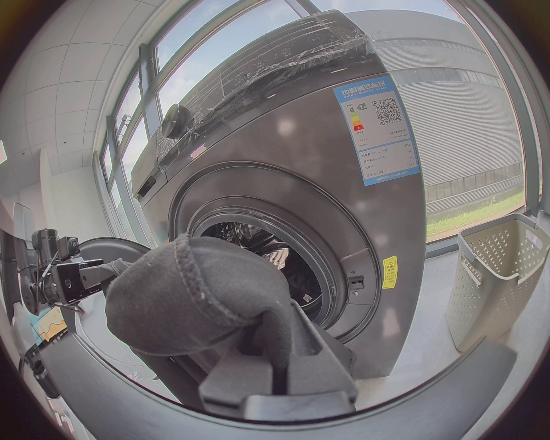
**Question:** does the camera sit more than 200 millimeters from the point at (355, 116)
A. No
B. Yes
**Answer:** A

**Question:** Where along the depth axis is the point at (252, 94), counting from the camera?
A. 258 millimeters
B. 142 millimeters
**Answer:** B

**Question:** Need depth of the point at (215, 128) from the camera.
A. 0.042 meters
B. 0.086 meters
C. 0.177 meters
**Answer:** C

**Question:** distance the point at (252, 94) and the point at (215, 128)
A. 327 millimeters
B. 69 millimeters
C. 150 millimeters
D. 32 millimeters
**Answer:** B

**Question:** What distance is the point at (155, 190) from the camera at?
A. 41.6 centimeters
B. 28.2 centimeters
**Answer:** B

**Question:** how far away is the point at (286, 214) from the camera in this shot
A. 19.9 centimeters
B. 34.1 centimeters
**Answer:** A

